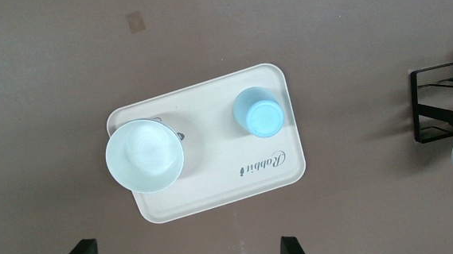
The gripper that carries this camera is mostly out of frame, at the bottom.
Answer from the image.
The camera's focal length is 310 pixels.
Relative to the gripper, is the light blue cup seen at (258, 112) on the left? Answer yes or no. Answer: No.
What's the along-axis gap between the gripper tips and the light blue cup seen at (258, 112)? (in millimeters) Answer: Around 275 millimeters forward.
